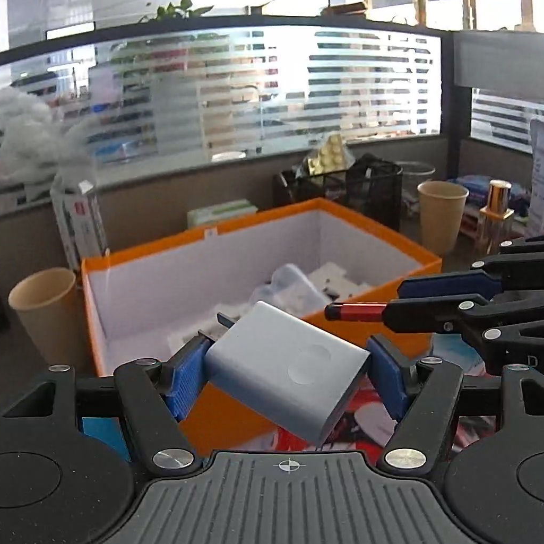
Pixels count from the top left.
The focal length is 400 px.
1. I'd like to know the width of the white charger block @ (285, 368). In mm, please.
around 36 mm
2. From the white charger block @ (285, 368), how far is the orange-rimmed white box @ (146, 291) in mm?
around 315 mm
